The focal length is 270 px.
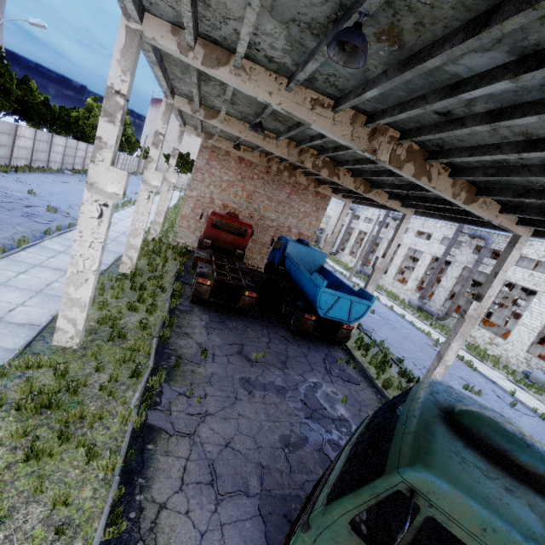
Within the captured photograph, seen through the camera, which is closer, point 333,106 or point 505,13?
point 505,13

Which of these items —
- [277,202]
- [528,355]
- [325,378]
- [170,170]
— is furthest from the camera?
[528,355]

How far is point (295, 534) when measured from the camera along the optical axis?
3.31m

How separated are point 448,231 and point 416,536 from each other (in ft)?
122

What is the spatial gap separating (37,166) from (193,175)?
784 inches

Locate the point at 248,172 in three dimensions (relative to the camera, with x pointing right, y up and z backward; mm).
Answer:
(-1772, 7304, -19891)

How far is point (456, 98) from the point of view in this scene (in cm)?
457

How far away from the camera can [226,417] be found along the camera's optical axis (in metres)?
7.05

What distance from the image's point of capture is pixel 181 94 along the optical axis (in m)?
10.7

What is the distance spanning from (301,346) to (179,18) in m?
11.5

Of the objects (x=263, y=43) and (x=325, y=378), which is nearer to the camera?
(x=263, y=43)

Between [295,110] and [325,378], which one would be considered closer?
[295,110]

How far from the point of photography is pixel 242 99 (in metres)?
9.04

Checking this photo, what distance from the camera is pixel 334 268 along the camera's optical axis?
39594 mm

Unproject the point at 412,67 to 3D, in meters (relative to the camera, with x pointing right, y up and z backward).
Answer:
(2.14, 3.13, -4.16)

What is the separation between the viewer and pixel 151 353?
320 inches

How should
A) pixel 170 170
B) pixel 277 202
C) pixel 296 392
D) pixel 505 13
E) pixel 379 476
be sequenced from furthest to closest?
pixel 277 202 → pixel 170 170 → pixel 296 392 → pixel 379 476 → pixel 505 13

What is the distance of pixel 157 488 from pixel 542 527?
5.42 m

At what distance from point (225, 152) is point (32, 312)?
15204 millimetres

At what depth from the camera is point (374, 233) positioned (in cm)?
4666

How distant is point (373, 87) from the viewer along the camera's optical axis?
5.14 m

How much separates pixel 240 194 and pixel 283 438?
16817 millimetres

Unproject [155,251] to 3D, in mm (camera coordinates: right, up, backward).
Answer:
(-7137, 1272, -16609)
